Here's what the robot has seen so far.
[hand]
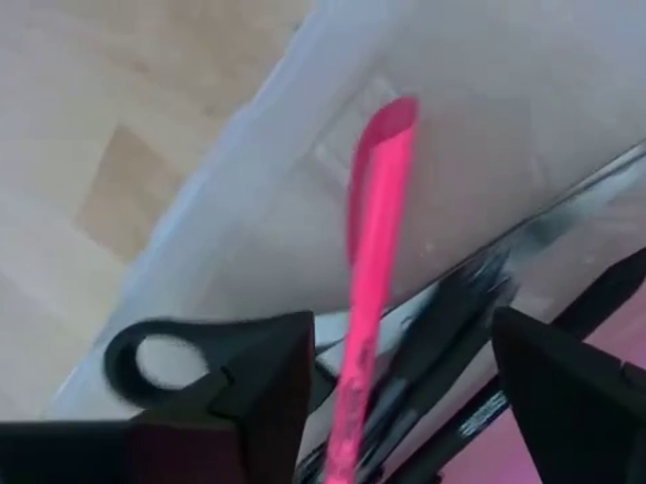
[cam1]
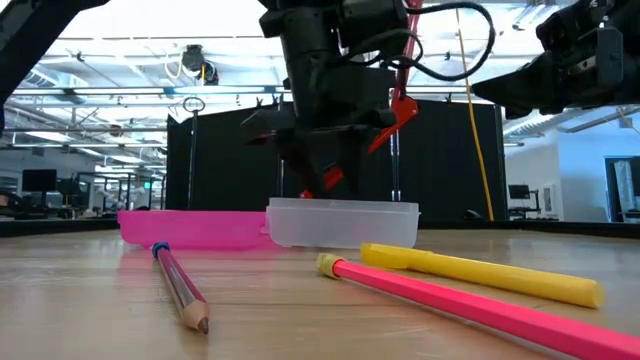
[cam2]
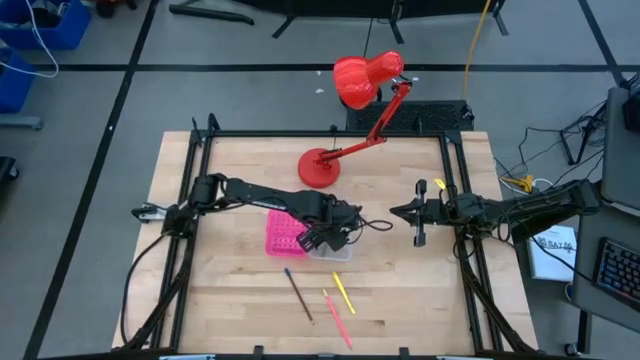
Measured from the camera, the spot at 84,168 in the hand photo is 16.0 cm away.
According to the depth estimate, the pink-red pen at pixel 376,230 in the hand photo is 12.3 cm from the camera.
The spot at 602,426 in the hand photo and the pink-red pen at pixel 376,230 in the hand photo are 7.3 cm apart.
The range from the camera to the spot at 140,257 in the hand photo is 16.2 cm.
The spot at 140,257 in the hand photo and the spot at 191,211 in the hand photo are 3.0 cm apart.
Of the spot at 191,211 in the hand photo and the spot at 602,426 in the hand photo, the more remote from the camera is the spot at 191,211 in the hand photo.
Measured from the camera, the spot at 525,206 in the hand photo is 11.7 cm away.
